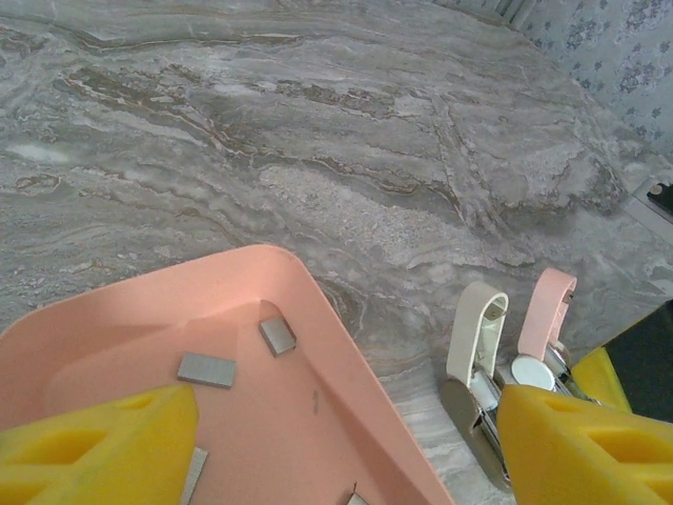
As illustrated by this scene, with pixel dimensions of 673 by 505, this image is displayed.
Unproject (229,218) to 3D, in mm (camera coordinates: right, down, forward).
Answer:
(-73, -23, 268)

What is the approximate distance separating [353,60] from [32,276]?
0.361 meters

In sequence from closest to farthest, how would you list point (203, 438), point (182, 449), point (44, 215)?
point (182, 449) → point (203, 438) → point (44, 215)

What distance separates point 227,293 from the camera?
0.729ft

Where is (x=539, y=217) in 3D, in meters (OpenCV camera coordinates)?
(0.180, -0.033, 0.373)

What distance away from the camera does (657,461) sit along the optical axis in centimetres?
6.4

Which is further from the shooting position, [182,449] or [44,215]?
[44,215]

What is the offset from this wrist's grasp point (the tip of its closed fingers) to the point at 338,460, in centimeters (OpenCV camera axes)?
(-0.3, 6.6, 10.6)

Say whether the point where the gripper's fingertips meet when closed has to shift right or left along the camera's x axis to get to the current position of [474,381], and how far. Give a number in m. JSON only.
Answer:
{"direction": "right", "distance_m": 0.072}

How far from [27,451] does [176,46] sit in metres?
0.377

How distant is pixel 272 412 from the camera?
204 mm

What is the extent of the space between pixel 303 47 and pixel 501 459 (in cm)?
40.2

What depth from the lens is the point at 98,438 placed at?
6.9 cm

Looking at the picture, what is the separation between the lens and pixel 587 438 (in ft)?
0.215

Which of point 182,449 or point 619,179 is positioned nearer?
point 182,449

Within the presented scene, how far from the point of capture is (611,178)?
0.459 meters

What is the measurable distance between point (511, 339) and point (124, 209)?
0.861 ft

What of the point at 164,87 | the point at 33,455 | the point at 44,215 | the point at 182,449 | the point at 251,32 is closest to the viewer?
the point at 33,455

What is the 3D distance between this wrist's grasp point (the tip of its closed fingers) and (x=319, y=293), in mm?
111

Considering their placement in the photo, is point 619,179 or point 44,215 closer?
point 44,215

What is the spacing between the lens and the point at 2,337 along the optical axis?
0.485ft

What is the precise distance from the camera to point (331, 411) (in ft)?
0.698

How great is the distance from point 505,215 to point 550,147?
0.517 feet

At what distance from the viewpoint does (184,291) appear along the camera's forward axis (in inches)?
7.99

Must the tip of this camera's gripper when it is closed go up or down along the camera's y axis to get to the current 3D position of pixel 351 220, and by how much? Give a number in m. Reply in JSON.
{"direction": "up", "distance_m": 0.059}

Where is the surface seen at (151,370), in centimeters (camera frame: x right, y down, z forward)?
(-9.1, 5.7, 19.7)

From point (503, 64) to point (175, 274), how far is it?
543 millimetres
